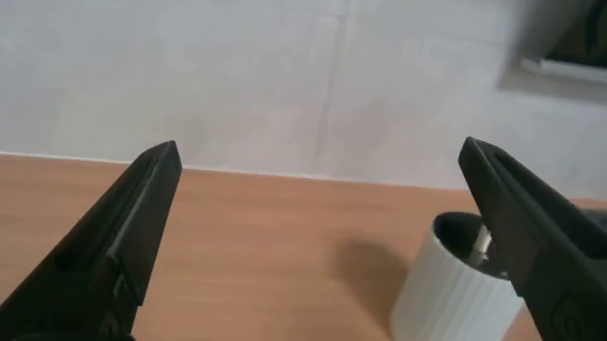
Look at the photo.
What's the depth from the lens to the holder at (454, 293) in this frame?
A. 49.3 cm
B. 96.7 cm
A
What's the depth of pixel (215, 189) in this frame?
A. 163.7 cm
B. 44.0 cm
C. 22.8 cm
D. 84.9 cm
D
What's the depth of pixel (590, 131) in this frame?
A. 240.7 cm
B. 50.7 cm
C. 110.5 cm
C
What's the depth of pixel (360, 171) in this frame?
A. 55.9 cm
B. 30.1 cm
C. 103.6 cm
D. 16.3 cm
C
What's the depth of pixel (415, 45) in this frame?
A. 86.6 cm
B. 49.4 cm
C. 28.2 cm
A
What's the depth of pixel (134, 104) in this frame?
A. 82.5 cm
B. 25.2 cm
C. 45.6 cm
A
